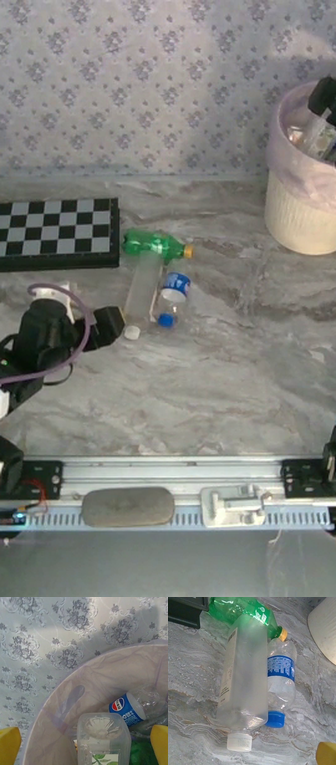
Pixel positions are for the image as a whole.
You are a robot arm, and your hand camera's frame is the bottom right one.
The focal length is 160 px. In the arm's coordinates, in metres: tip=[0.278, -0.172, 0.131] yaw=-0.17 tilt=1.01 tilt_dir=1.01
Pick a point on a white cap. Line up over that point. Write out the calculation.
White cap: at (239, 741)
Spot straight below the gripper: (184, 759)
Gap right in the image ≈ 0.049 m
Gap up in the image ≈ 0.020 m
Image right, in the arm's axes = (cos(yaw), sin(yaw)) = (cos(-0.17), sin(-0.17)) = (0.986, -0.169)
Image up, in the arm's axes = (-sin(yaw), cos(yaw)) = (0.169, 0.986)
Move = gap right × image right + gap up × image up = 0.049 × (0.986, -0.169) + 0.020 × (0.169, 0.986) = (0.052, 0.011) m
New position = tip + move = (0.278, -0.172) + (0.052, 0.011) = (0.330, -0.161) m
Length of the move = √(0.052² + 0.011²) = 0.053 m
Already lined up (within 0.02 m)? 0.053 ≥ 0.02, so no
